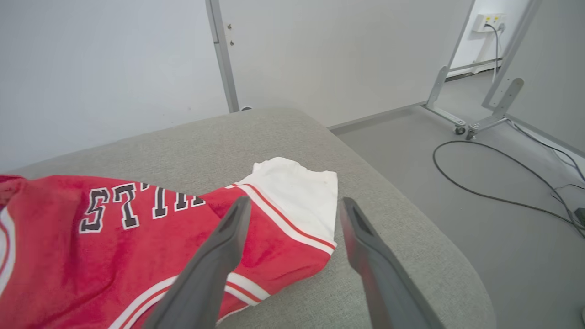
which farther the spot at pixel [418, 35] vs the spot at pixel [80, 298]:
spot at pixel [418, 35]
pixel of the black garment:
No black garment in this image.
garment position in the image:
[137, 256]
camera range to the spot at pixel [380, 217] (inches):
10.6
